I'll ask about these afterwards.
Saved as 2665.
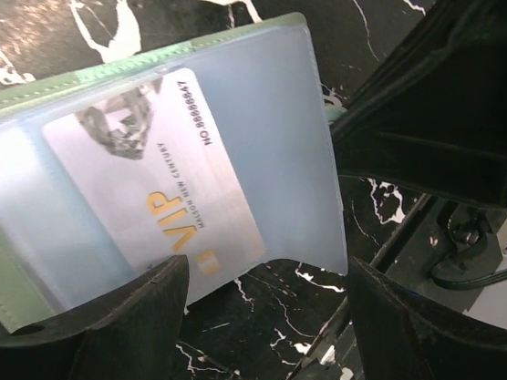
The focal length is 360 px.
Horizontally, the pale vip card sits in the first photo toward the left.
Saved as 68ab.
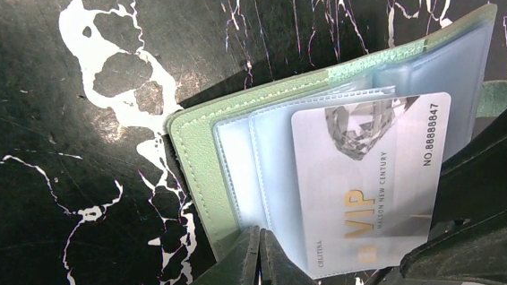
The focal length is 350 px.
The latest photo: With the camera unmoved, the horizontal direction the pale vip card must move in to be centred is left.
